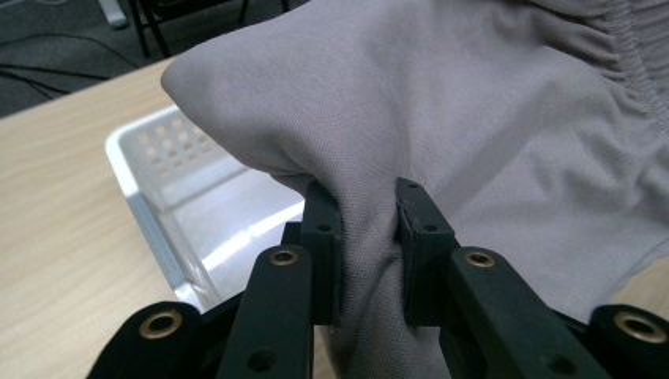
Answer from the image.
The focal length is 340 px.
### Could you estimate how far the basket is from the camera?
33.9 cm.

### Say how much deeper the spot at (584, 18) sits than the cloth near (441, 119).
2.3 cm.

